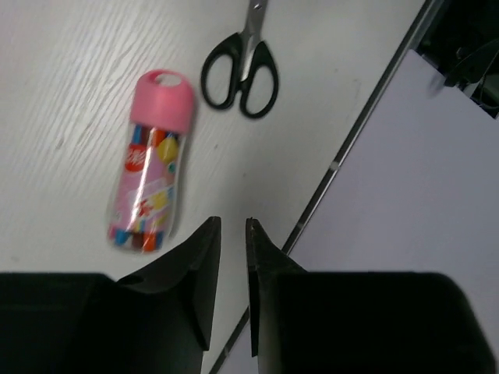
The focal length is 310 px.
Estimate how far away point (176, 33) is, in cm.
23.5
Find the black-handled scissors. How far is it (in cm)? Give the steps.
Position in the image: (248, 52)
Opposite edges: (207, 59), (273, 59)
Apparent span = 273 - 207 = 66 px
Actual span ≈ 5.4 cm
Distance from the camera = focal length · actual span / apparent span = 310 · 5.4 / 66 = 25.4 cm
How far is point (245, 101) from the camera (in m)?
0.252
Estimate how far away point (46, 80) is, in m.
0.224
